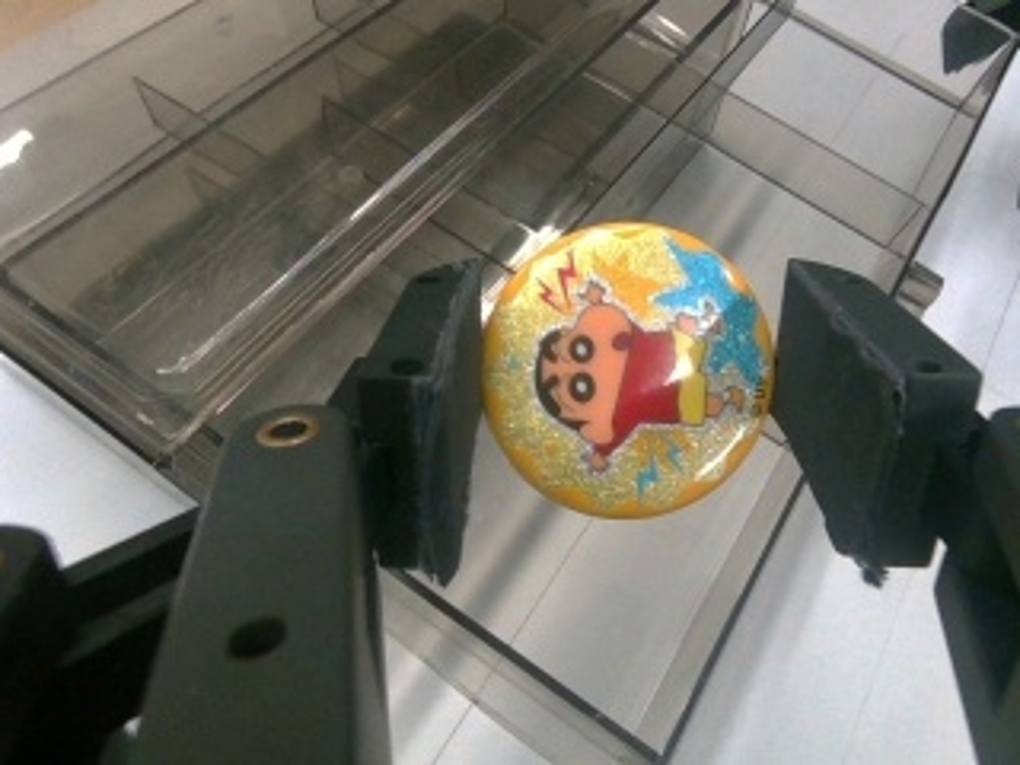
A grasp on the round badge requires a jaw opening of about 42 mm.
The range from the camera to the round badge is 96 mm.
